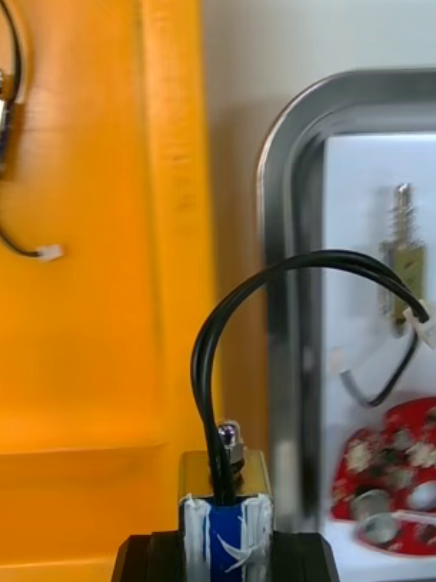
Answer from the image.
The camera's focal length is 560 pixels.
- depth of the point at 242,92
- 8.6 inches
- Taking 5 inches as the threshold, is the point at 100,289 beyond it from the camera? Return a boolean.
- true
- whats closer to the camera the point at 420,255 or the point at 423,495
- the point at 420,255
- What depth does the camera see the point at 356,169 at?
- 8.8 inches
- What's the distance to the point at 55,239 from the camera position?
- 8.9 inches
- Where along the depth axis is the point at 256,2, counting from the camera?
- 8.4 inches
